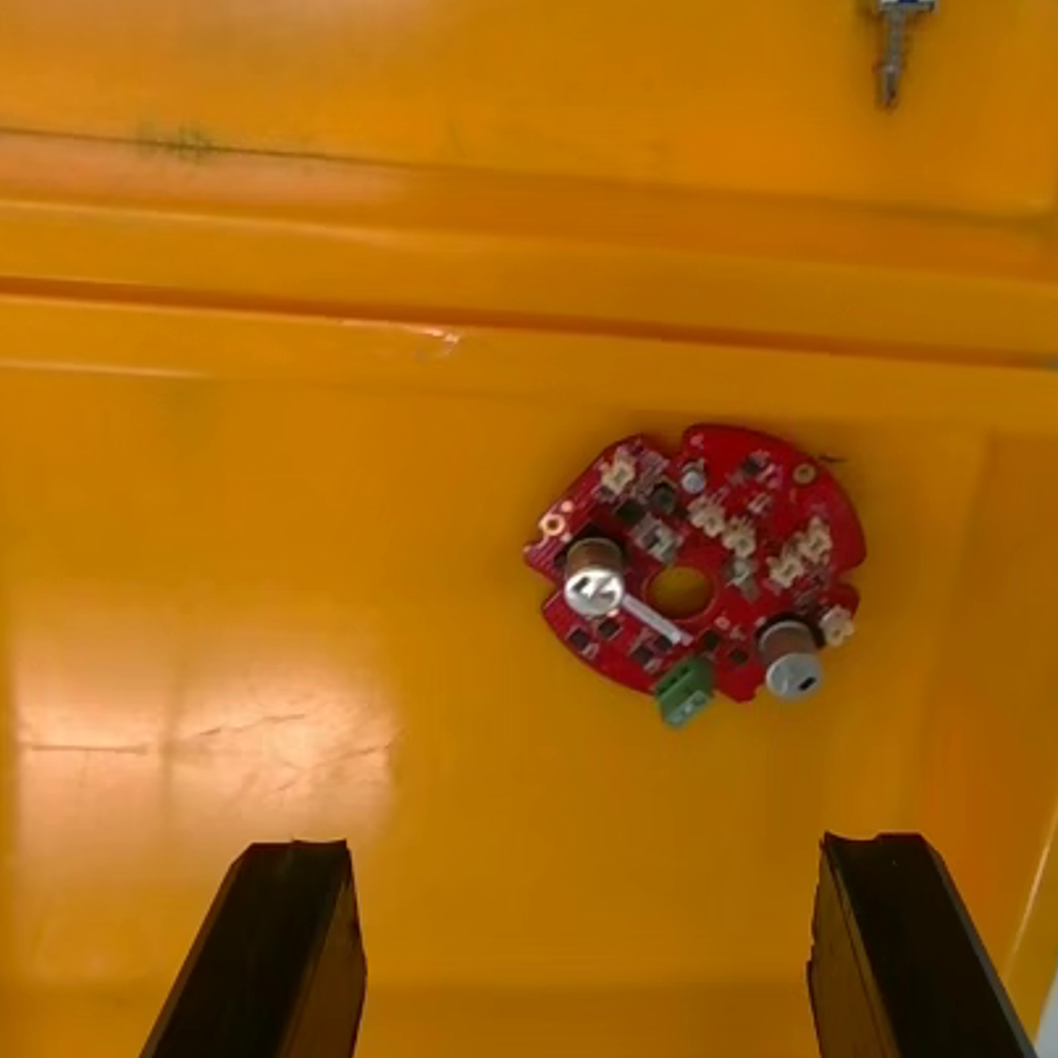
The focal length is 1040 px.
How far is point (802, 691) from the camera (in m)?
0.286
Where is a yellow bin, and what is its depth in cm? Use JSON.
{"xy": [581, 962], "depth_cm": 34.4}
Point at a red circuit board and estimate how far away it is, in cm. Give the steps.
Location: (765, 529)
Opposite edges: (574, 647), (825, 470)
Apparent size = √((825 - 574)² + (647 - 470)²) = 307 px
Physical size ≈ 8.8 cm
Depth = focal length · physical size / apparent size = 1040 · 8.8 / 307 = 29.8 cm
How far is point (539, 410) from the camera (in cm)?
27.8
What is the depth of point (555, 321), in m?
0.209
